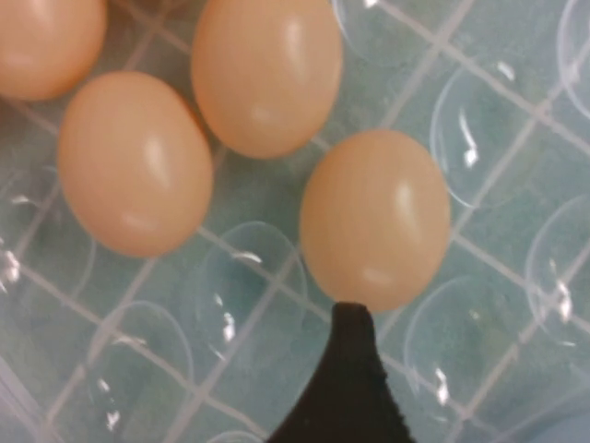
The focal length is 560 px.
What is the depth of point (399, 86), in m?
0.189
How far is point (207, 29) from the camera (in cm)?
15.6
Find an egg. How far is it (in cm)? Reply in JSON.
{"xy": [135, 165], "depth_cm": 16.1}
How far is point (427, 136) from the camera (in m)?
0.190
